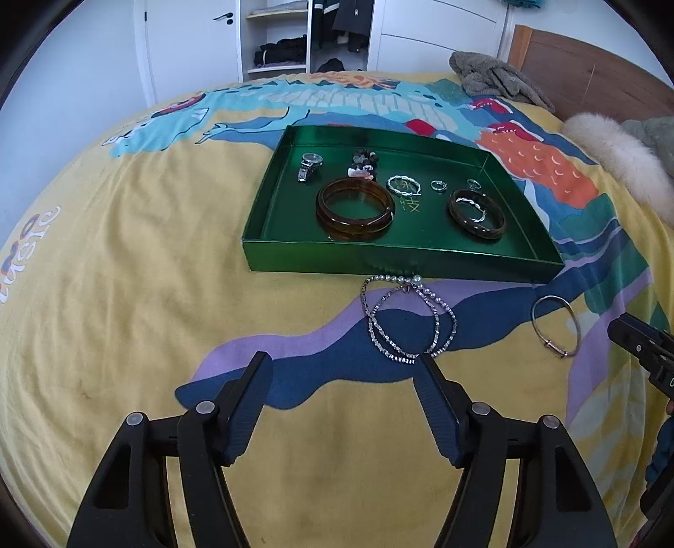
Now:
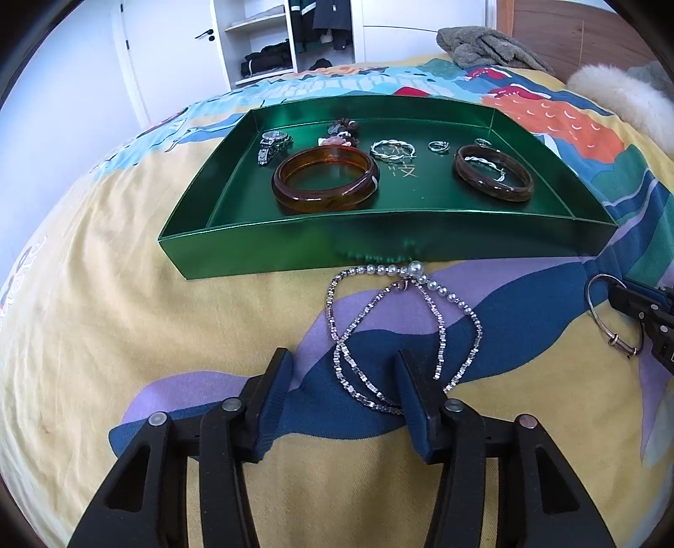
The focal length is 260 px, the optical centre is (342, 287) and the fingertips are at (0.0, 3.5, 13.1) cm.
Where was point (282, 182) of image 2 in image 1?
[325, 206]
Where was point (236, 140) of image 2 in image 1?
[280, 156]
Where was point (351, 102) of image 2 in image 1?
[371, 132]
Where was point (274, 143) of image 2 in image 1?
[312, 165]
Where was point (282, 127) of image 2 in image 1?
[311, 145]
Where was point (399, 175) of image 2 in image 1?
[408, 210]
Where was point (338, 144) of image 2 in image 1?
[364, 178]
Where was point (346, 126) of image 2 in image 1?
[369, 158]
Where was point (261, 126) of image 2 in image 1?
[293, 140]
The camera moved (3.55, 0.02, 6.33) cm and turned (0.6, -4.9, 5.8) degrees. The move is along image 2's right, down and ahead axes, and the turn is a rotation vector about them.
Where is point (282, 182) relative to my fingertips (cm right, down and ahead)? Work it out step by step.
Same point in image 1: (325, 206)
Lens distortion: small
Corrected for the turn = (325, 206) rotated by (-0.6, 4.9, -5.8) degrees = (339, 210)
Parallax in x = 339 − 282 = 57 px
Pixels from centre = 339 − 342 = -3 px
Depth = (focal length × move right − pixels from centre × move ahead) / parallax = (260 × 3.55 − (-3) × 6.33) / 57 = (923 − (-18.99)) / 57 = 941.99 / 57 = 16.5 cm
Right of the camera ≈ -4.1 cm
Down from the camera ≈ -7.2 cm
Offset = (right, down, depth) − fingertips = (-4.1, -7.2, 16.5) − (0.0, 3.5, 13.1) = (-4.1, -10.7, 3.4) cm
Between the fingers? no
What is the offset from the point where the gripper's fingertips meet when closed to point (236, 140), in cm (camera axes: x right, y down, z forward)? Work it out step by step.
Same point in image 1: (280, 156)
Lens distortion: too large to triangulate
Depth by eye ≈ 20.1 cm
Right of the camera ≈ -10.0 cm
Down from the camera ≈ -13.8 cm
Offset = (right, down, depth) − fingertips = (-10.0, -13.8, 20.1) − (0.0, 3.5, 13.1) = (-10.0, -17.3, 7.0) cm
Between the fingers? no
